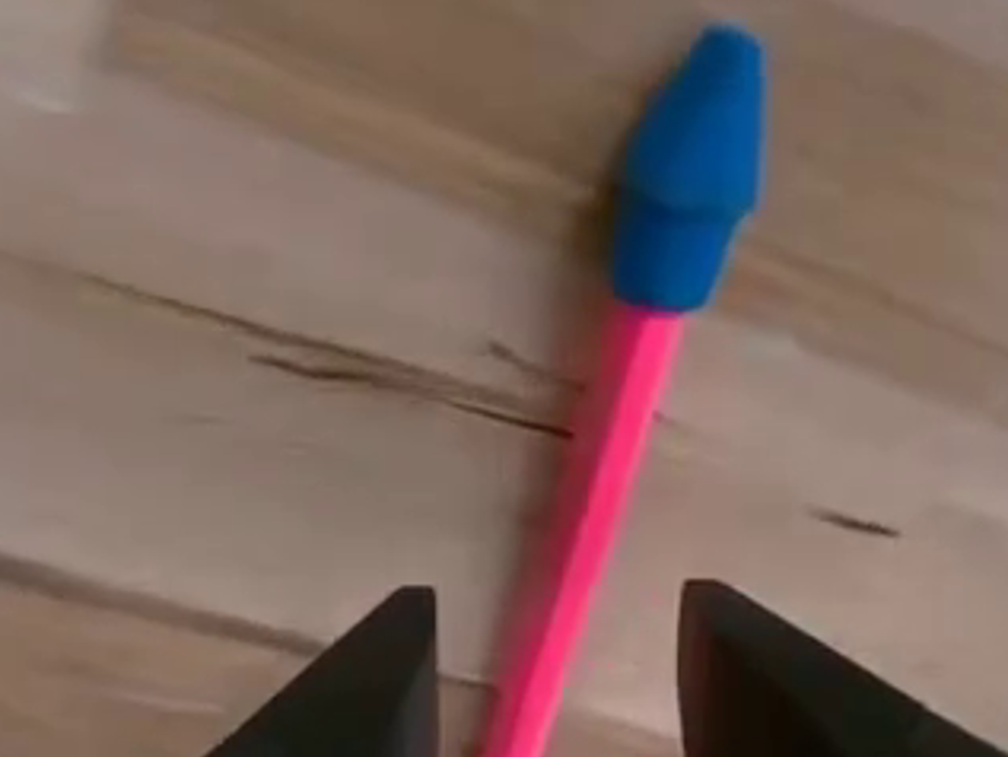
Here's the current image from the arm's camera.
To grasp the blue cap @ 694,154, the gripper must open about 13 mm.
Looking through the camera, the blue cap @ 694,154 is about 98 mm away.
Physically, the blue cap @ 694,154 is about 27 mm in length.
